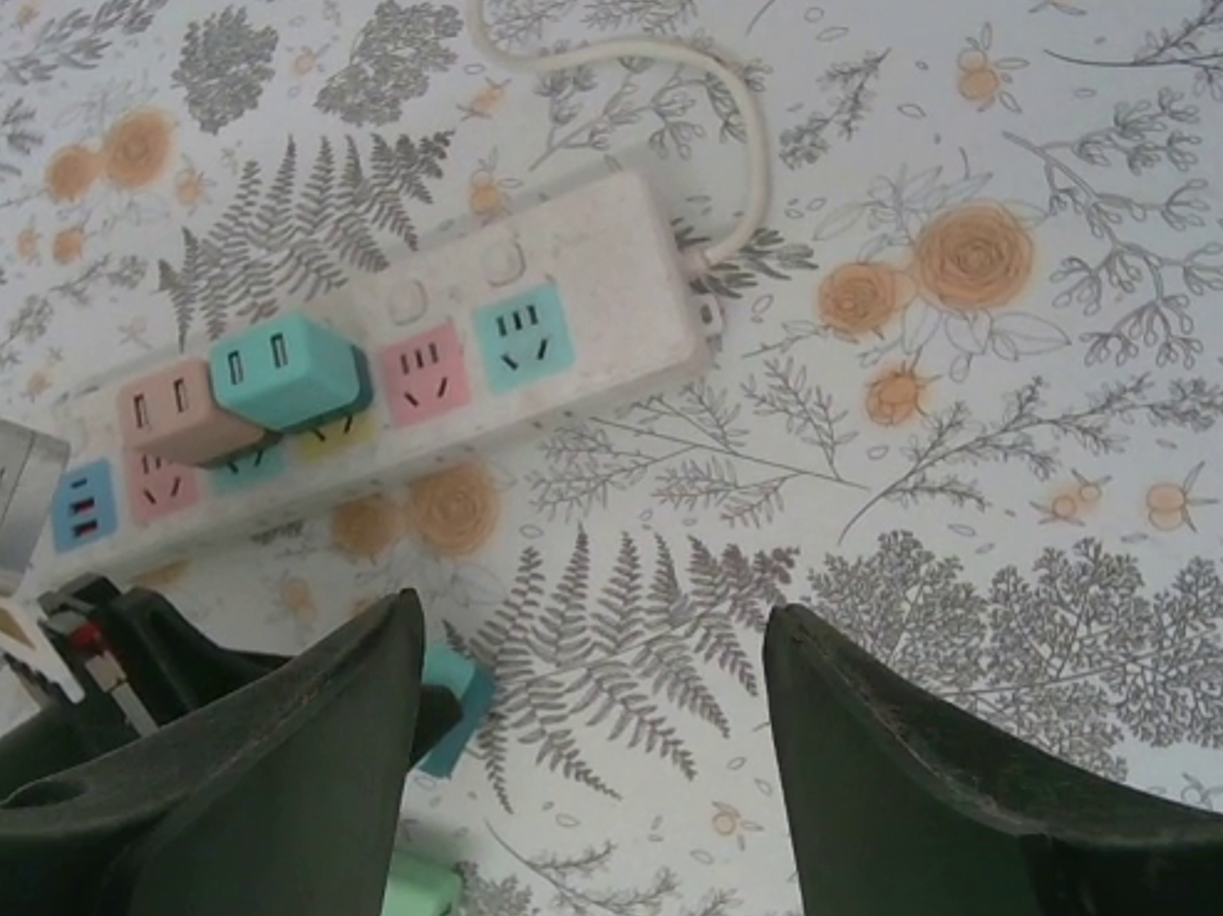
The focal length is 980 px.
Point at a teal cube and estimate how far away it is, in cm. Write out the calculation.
Position in the image: (289, 373)
Opposite edges: (214, 396), (362, 352)
Size in the image = √((362 − 214)² + (396 − 352)²) = 154 px
Actual size ≈ 5.4 cm
Depth = focal length × actual size / size in the image = 980 × 5.4 / 154 = 34.4 cm
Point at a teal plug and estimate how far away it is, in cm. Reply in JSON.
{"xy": [450, 671], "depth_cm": 35.5}
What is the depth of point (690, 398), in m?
0.369
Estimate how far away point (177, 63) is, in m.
0.471
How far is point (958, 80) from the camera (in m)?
0.353
